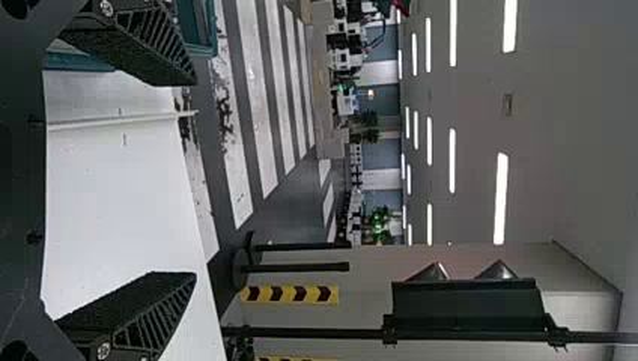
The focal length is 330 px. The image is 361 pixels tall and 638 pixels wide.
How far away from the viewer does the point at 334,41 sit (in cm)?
853.6

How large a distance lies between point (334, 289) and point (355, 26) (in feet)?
27.417

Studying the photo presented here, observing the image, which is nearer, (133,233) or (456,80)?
(133,233)

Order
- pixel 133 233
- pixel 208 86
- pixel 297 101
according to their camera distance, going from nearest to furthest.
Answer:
pixel 133 233 → pixel 208 86 → pixel 297 101

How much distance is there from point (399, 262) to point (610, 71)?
202.1cm

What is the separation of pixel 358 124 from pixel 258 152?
34.416 ft

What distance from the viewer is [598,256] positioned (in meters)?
2.367

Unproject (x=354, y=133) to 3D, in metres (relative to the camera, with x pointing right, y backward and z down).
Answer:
(1.437, -13.370, -1.878)

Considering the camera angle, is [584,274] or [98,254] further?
[584,274]

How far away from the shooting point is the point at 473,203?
16.862ft

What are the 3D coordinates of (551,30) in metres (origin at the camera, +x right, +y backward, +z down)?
(2.021, -2.811, -1.292)

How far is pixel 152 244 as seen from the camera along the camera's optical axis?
0.508 metres

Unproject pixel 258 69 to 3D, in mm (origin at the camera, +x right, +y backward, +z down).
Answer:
(-622, -3317, -1112)

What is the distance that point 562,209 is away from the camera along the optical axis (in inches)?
109.45

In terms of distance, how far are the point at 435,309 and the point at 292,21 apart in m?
4.669

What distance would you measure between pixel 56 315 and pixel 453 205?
6618 millimetres

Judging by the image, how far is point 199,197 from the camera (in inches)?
81.97

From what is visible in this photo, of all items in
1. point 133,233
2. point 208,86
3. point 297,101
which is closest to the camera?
point 133,233

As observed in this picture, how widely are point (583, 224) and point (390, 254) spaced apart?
4.968 feet

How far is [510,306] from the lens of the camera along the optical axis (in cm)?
159.7

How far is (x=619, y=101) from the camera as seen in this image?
210.0 centimetres

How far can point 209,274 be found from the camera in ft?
7.097

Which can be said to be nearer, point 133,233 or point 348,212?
point 133,233
